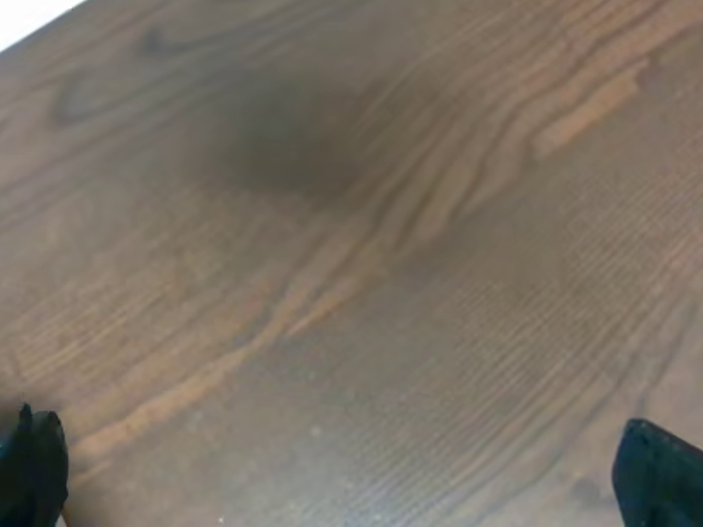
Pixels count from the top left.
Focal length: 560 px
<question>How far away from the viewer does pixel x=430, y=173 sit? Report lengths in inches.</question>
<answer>16.1 inches</answer>
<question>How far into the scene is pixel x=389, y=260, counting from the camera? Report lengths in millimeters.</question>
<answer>393 millimeters</answer>
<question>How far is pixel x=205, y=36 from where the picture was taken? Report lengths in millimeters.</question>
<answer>454 millimeters</answer>
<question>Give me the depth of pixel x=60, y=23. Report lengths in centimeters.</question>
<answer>46.6 centimeters</answer>
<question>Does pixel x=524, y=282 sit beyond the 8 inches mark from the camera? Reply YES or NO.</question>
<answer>YES</answer>
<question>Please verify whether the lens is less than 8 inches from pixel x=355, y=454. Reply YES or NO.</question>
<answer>NO</answer>
